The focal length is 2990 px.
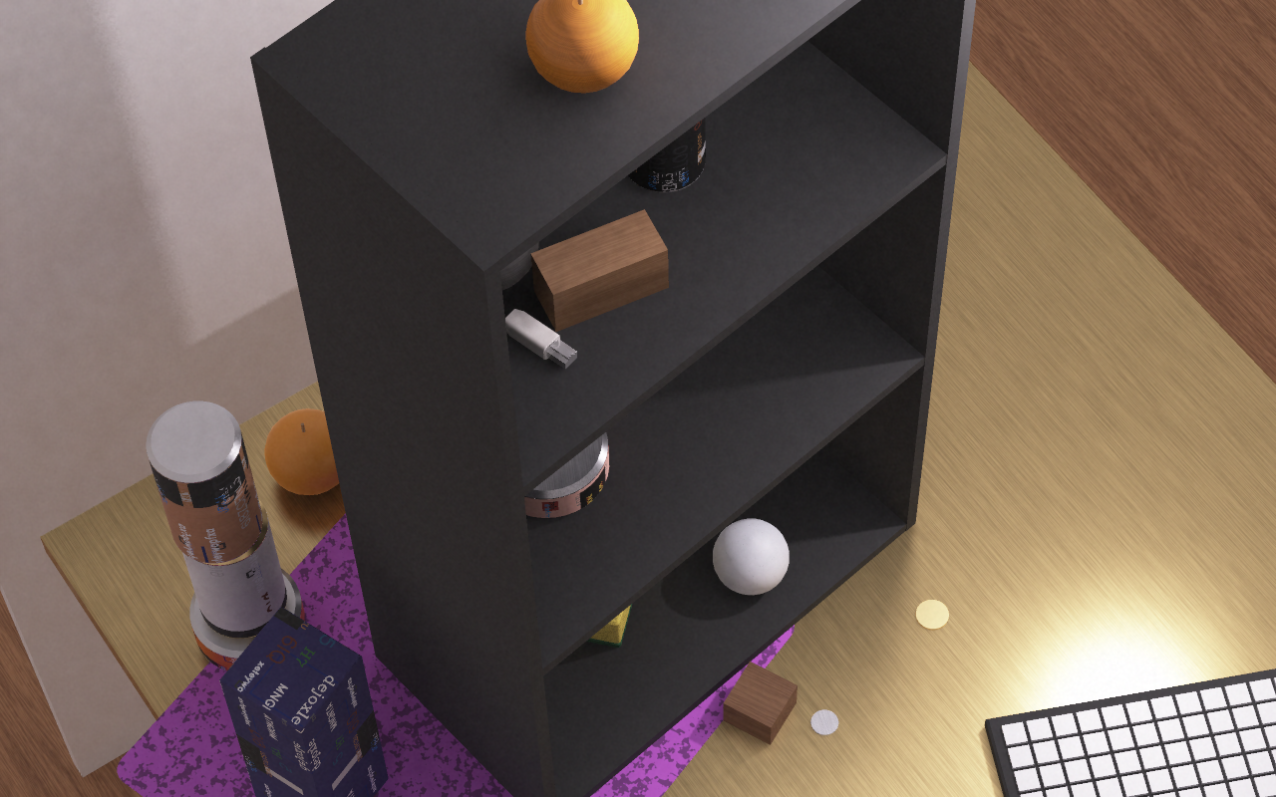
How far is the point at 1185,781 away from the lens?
2.190m

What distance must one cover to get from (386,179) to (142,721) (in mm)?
1627

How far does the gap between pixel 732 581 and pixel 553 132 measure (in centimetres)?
69.5

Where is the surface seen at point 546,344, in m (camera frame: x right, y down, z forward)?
(-0.056, -0.033, 1.825)

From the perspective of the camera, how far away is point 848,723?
2.239 meters

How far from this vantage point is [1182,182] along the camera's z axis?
11.546 feet

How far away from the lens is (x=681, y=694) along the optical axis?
7.358 ft

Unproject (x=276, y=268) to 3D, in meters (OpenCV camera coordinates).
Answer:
(-0.323, -0.116, 2.670)

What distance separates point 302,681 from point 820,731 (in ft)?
1.366

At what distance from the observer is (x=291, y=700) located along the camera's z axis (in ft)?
6.679

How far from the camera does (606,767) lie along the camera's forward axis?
2212 mm

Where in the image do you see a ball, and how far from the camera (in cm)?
[751,556], 224.2 cm

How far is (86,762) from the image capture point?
10.242 feet

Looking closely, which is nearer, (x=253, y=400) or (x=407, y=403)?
(x=407, y=403)

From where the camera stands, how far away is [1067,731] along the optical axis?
2.213 metres

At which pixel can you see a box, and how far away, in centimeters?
(304, 714), 203.0 centimeters

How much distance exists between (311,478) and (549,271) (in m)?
0.549

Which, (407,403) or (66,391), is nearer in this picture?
(407,403)

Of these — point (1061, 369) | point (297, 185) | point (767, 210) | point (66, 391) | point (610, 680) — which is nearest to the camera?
point (297, 185)
